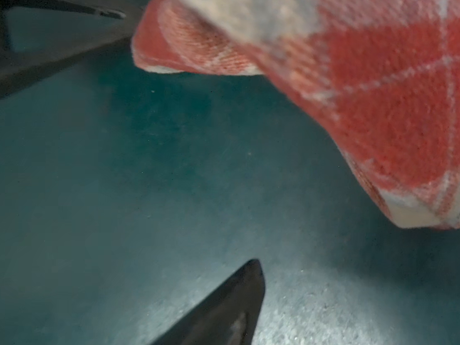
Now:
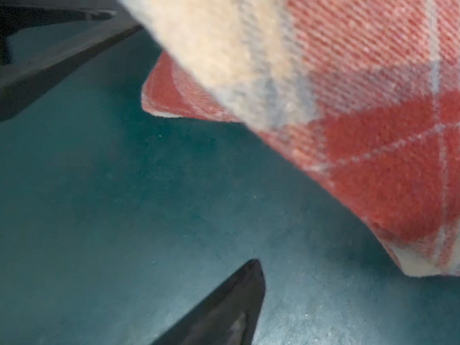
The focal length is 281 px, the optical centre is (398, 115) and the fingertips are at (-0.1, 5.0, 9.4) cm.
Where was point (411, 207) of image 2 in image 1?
[419, 148]
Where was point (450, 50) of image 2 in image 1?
out of view
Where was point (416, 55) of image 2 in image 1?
out of view
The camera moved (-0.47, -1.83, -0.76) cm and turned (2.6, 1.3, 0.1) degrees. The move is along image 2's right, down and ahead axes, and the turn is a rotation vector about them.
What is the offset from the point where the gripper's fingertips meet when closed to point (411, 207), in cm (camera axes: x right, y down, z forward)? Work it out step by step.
Same point in image 1: (419, 148)
Lens distortion: small
Without the rotation = (419, 148) rotated by (-2.6, -1.3, -0.1) degrees = (413, 161)
Shift in y = 161 - 207 = -46 px
Pixels from centre = 161 - 115 = 46 px
Depth = (focal length * move down - pixels from centre * move ahead) / shift = (281 * (-1.83) - 46 * (-0.76)) / (-46) = (-514.23 - (-34.96)) / (-46) = -479.27 / (-46) = 10.4 cm
Right of the camera ≈ 0.5 cm
Down from the camera ≈ 3.2 cm
Offset = (right, down, depth) - fingertips = (0.5, 3.2, 10.4) - (-0.1, 5.0, 9.4) = (0.6, -1.8, 1.0) cm
Between the fingers? no
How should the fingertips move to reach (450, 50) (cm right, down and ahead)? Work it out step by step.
Same point in image 1: out of view, so can't triangulate
Depth ≈ 8.3 cm
Right of the camera = (x - centre x) * depth / focal length = (450 - 398) * 8.3 / 281 = 1.5 cm
Down from the camera = (y - centre y) * depth / focal length = (50 - 115) * 8.3 / 281 = -1.9 cm
Offset = (right, down, depth) - fingertips = (1.5, -1.9, 8.3) - (-0.1, 5.0, 9.4) = (1.6, -6.9, -1.1) cm
Between the fingers? no
